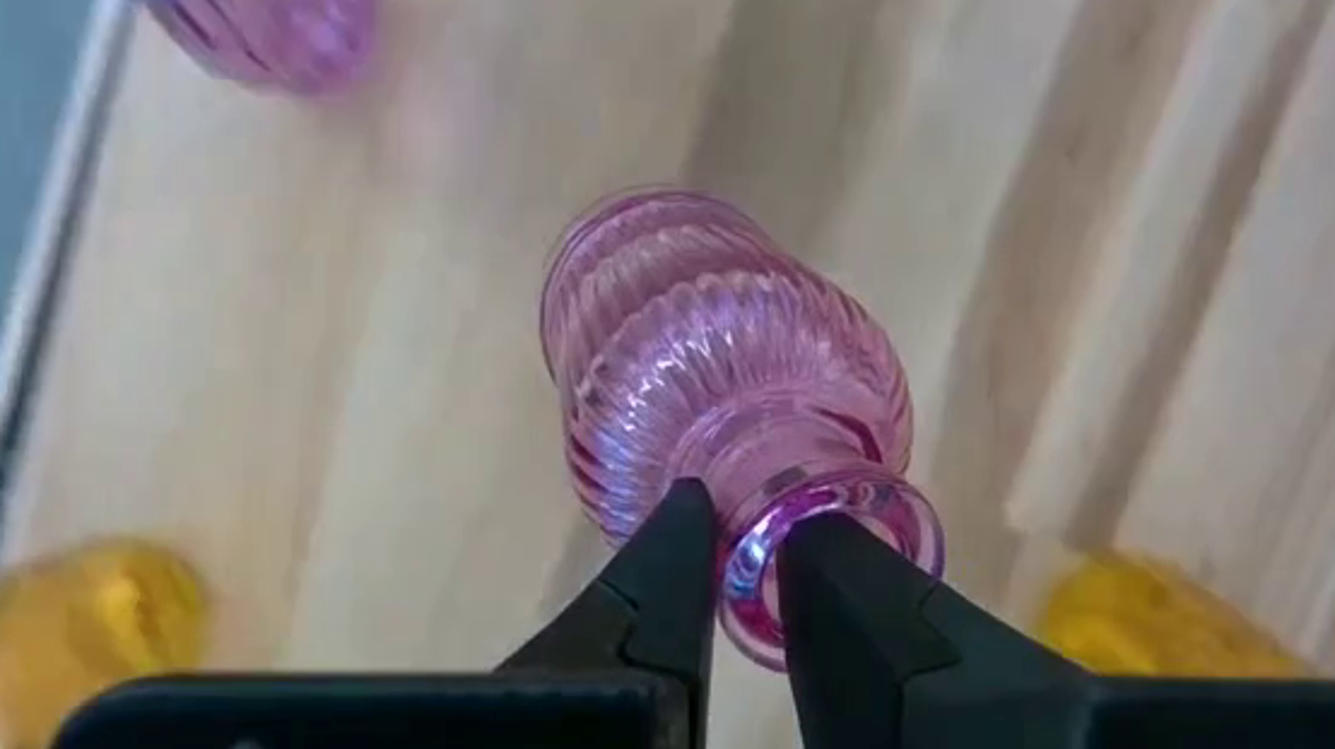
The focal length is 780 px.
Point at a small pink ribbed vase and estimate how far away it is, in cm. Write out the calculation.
Location: (721, 364)
Edge pixels: (581, 500), (875, 326)
Size in pixels = √((875 − 581)² + (500 − 326)²) = 342 px
True size ≈ 5.4 cm
Depth = focal length × true size ÷ size in pixels = 780 × 5.4 ÷ 342 = 12.3 cm
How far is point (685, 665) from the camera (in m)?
0.061
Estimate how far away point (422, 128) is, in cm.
26.2
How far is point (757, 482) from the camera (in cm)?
9.8
